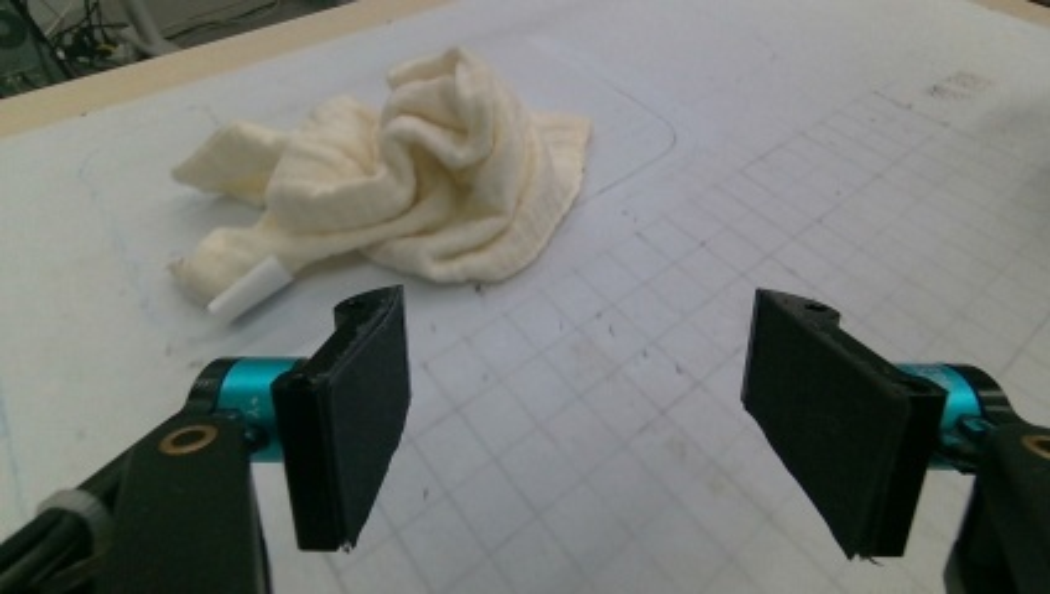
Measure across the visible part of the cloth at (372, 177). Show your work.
True size ≈ 17.8 cm
Opposite edges: (234, 195), (585, 150)
Size in pixels = √((585 - 234)² + (195 - 150)²) = 354 px
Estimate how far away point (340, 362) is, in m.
0.077
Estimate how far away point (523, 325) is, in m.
0.222
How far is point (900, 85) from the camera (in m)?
0.353
